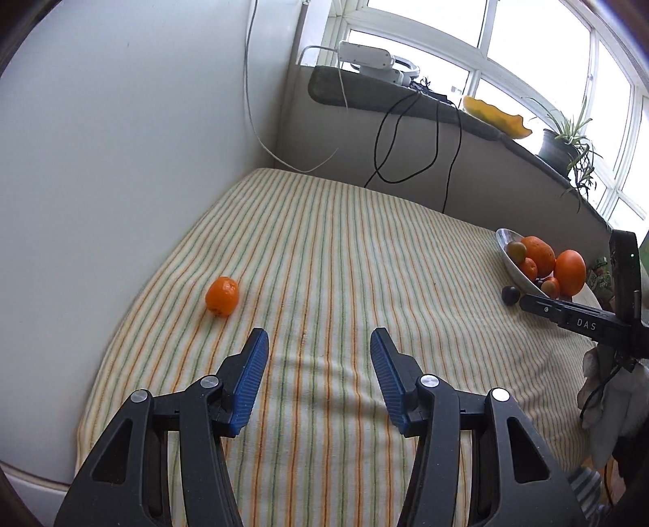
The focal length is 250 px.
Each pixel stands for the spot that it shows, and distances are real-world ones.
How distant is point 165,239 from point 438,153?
508 mm

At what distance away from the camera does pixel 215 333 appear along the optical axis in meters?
0.15

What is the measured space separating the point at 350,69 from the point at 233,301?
55.0 centimetres

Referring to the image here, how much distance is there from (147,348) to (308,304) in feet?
0.40

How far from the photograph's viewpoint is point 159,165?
0.15 meters

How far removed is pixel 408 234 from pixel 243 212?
0.20 metres

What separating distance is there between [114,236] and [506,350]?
13.38 inches

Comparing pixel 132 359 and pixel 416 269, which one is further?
pixel 416 269

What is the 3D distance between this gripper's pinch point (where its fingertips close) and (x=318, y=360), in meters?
0.03

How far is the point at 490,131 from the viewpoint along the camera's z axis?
386 mm

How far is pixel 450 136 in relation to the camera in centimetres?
41.3

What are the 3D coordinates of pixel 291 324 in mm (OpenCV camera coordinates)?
(-20, 38, 173)

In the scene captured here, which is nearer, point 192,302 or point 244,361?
point 244,361

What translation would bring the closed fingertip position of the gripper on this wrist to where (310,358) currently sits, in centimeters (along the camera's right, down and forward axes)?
(-0.6, 2.2, 2.4)

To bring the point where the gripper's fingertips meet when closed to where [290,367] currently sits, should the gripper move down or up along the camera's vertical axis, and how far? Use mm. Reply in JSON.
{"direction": "down", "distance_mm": 25}

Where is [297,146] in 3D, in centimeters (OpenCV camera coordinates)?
(-4.8, -25.8, 47.8)

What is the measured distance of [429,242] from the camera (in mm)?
298

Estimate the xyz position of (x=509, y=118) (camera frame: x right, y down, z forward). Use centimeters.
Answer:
(42.1, -33.8, 35.5)

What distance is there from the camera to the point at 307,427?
0.391 feet

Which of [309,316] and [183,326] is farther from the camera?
[309,316]

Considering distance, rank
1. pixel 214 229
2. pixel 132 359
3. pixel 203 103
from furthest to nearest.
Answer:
pixel 214 229, pixel 203 103, pixel 132 359

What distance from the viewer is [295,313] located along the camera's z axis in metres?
0.18

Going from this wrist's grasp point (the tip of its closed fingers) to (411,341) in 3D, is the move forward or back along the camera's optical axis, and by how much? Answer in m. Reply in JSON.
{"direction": "forward", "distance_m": 0.049}

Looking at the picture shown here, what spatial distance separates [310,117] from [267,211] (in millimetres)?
288

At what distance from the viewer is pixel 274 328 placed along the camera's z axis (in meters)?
0.17

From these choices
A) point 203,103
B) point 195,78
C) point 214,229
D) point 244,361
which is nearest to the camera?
point 244,361

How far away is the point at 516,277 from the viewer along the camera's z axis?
262 mm
